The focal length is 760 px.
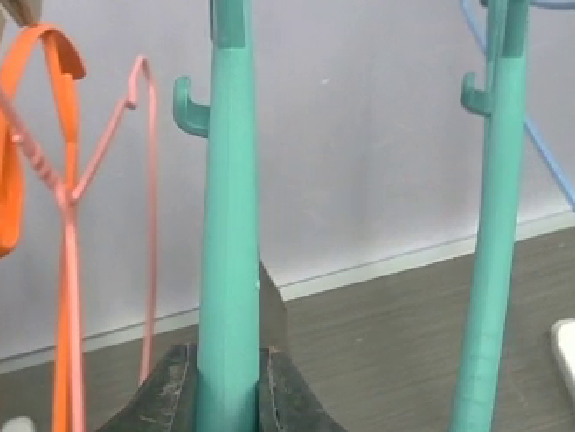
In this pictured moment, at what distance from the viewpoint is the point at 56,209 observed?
680 millimetres

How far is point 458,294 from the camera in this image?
783mm

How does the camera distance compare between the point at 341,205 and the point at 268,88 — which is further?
the point at 341,205

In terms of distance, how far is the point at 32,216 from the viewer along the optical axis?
2.222 feet

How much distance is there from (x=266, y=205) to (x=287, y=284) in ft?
0.363

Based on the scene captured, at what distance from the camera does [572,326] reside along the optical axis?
0.713 meters

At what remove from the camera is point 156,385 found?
0.115 meters

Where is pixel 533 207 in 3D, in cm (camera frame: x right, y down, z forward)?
(26.6, -0.8, 84.4)

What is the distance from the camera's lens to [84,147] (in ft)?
2.109

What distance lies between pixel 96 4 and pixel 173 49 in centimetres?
7.0

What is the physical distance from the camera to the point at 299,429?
9.8 cm

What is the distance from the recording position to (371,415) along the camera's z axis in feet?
2.269

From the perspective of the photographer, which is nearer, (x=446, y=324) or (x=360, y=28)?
(x=360, y=28)

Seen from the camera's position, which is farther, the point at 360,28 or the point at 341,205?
the point at 341,205

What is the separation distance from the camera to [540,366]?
0.713 metres

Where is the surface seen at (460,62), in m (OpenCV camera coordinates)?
(0.151, -0.134, 0.692)

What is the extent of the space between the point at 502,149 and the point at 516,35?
0.047m

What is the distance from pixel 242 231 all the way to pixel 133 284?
25.70 inches

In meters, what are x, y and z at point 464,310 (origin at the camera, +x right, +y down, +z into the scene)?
(0.176, 0.096, 0.767)

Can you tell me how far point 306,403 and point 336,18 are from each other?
1.821 feet

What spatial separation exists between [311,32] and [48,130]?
0.228 metres
